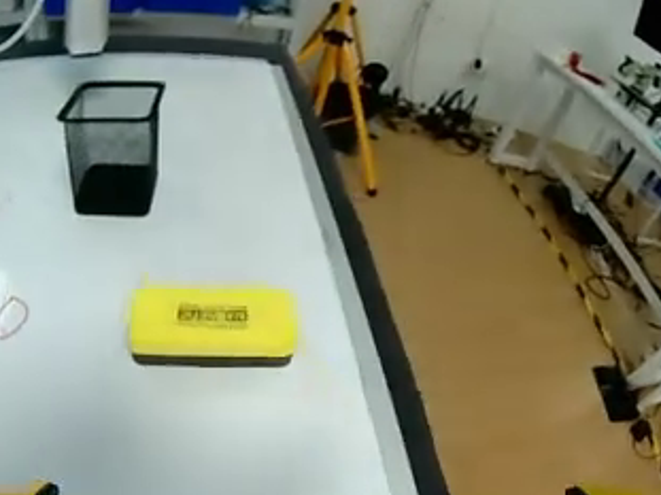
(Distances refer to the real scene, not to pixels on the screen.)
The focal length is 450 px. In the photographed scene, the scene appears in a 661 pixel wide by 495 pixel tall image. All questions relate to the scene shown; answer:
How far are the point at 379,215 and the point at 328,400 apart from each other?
154.9cm

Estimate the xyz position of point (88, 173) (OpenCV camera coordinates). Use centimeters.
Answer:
(-19.6, -6.6, 32.6)

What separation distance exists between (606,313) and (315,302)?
193.9 cm

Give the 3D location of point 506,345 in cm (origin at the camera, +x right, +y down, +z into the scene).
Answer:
(62.0, 32.8, 145.6)

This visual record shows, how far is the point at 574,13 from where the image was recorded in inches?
95.76

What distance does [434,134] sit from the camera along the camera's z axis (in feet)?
8.353

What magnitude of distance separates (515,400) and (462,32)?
7.101ft

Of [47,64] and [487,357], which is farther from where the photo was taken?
[487,357]

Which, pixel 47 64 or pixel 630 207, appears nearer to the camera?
pixel 47 64

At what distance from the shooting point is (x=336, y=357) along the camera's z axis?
1.015 feet

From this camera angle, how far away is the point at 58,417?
223 mm

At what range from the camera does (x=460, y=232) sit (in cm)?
187.1

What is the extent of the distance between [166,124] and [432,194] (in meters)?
1.687

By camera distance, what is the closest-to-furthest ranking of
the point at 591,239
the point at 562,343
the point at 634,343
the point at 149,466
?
1. the point at 149,466
2. the point at 562,343
3. the point at 634,343
4. the point at 591,239

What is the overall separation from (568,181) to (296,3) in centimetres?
172.1

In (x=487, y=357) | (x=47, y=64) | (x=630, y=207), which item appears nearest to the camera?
(x=47, y=64)

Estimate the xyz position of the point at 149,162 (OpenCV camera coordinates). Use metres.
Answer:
(-0.144, -0.071, 0.337)

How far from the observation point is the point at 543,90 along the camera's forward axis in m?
2.824

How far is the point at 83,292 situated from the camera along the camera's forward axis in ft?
0.967

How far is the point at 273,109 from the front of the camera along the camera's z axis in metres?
0.571

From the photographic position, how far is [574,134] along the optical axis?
10.446ft

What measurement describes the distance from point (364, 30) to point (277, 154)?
221.2cm

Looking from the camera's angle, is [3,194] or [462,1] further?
[462,1]
